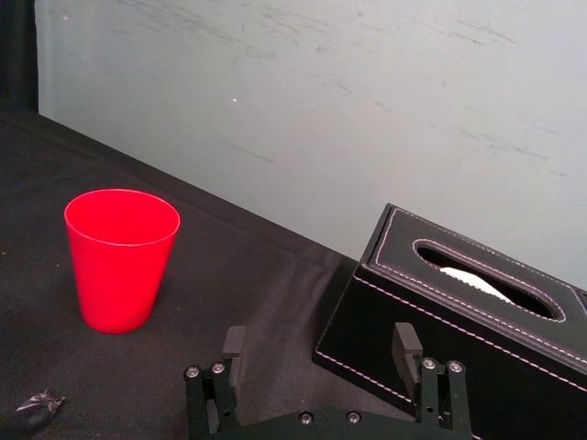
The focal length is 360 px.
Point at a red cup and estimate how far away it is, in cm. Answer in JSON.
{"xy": [122, 258], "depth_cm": 20.0}
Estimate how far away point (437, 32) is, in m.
0.55
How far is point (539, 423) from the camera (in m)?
0.22
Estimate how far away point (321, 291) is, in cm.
34.9
